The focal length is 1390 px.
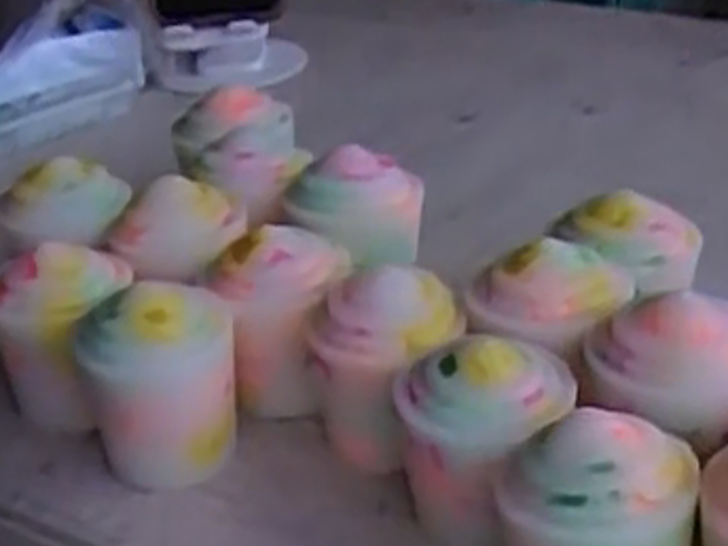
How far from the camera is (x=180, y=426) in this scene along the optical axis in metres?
0.487

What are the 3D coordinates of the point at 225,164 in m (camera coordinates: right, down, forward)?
(-0.060, -0.047, 0.599)

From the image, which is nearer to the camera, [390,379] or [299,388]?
[390,379]

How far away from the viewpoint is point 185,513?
0.497 metres

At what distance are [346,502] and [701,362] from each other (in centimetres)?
13.8

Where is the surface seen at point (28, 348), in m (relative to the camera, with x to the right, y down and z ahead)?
(-0.127, 0.028, 0.520)

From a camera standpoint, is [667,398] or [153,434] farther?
[153,434]

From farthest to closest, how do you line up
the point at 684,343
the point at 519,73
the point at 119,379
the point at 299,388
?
the point at 519,73 > the point at 299,388 > the point at 119,379 > the point at 684,343

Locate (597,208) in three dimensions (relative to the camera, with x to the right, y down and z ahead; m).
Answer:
(0.088, -0.024, 0.531)

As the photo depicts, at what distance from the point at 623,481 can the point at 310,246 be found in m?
0.184

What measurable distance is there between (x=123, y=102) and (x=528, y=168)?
258mm

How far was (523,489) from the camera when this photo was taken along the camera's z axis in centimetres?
38.9

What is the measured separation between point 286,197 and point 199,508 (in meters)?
0.142

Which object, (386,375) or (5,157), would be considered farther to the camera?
(5,157)

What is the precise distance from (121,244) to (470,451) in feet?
0.635

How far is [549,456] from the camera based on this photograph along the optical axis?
391 millimetres

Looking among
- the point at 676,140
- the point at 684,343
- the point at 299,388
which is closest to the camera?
the point at 684,343

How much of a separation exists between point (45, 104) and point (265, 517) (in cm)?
42.0

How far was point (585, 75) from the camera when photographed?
33.18 inches

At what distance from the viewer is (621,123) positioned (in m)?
0.776

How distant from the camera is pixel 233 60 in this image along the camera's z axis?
0.886 meters

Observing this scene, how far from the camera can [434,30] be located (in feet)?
3.184

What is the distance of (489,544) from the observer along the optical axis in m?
0.447
